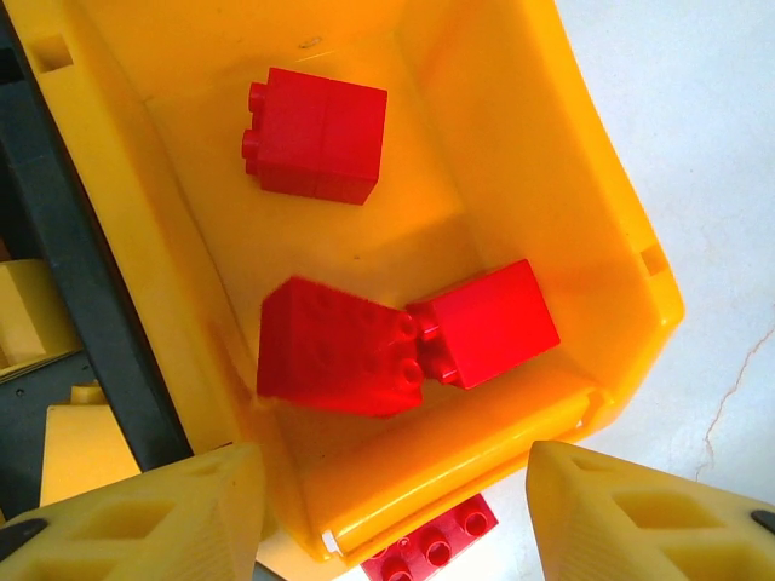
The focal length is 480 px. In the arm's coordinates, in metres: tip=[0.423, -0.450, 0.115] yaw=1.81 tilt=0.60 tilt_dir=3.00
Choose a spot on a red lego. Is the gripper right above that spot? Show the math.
Red lego: pixel (482, 327)
Where the gripper would land: (341, 410)
Error right in the image: about 0.043 m
Error up in the image: about 0.029 m
Image right, in the arm's axes = (cos(yaw), sin(yaw)) = (cos(1.81), sin(1.81)) = (-0.237, 0.972)
Image up, in the arm's axes = (-sin(yaw), cos(yaw)) = (-0.972, -0.237)
Move = error right * image right + error up * image up = 0.043 * (-0.237, 0.972) + 0.029 * (-0.972, -0.237) = (-0.038, 0.035) m
New position = tip + move = (0.423, -0.450) + (-0.038, 0.035) = (0.385, -0.415) m
Length of the move = sqrt((-0.038)^2 + 0.035^2) = 0.052 m
Lined up (within 0.02 m)? 0.052 >= 0.02, so no
